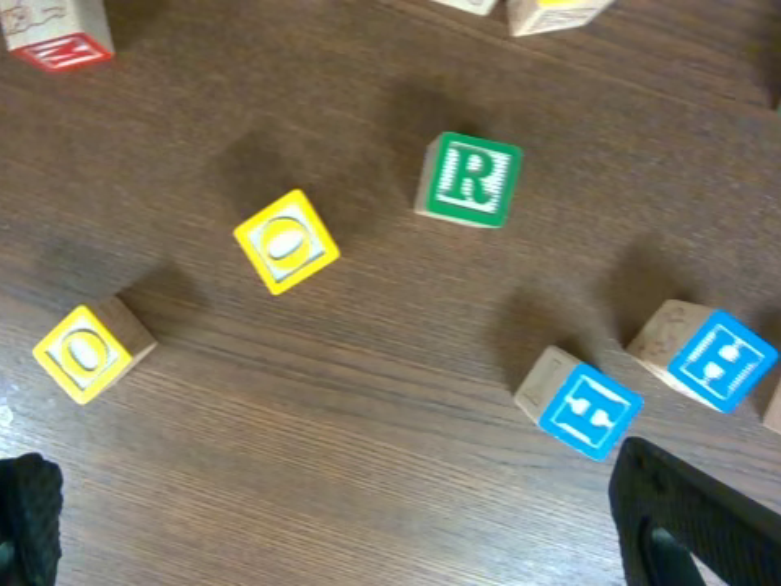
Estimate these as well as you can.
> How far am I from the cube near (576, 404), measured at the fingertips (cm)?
Around 14.7 cm to the cube near (576, 404).
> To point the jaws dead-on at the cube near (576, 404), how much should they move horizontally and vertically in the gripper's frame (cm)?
Move the gripper 10.0 cm to the right and 5.5 cm down.
